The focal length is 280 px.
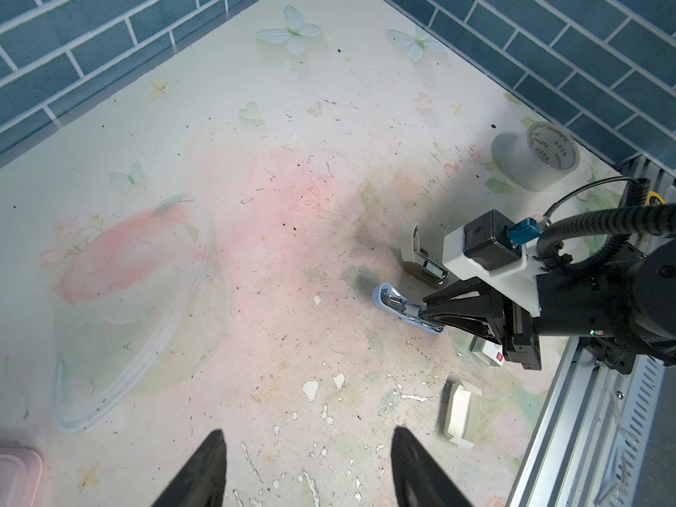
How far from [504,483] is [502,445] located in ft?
0.122

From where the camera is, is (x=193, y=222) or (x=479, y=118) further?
(x=479, y=118)

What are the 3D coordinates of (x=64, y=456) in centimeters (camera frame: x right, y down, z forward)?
(-26.8, 18.5, 23.7)

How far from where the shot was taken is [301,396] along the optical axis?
31.2 cm

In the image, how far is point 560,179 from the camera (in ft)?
1.785

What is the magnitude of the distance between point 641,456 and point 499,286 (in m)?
0.369

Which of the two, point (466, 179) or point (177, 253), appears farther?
point (466, 179)

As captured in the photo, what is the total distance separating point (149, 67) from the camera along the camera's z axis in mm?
427

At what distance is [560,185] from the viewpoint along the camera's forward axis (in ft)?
1.769

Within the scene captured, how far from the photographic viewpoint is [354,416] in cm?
31.9

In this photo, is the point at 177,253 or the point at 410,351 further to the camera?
the point at 410,351

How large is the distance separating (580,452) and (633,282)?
0.284 metres

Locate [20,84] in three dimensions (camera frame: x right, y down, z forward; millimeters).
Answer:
(-391, -196, 326)

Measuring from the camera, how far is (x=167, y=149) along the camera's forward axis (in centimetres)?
38.3

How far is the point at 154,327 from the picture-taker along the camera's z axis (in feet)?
0.979

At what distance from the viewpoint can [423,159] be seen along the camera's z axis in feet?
1.599

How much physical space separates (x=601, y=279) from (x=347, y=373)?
0.241 meters

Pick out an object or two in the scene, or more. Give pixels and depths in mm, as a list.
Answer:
- blue stapler (397, 305): 360 mm
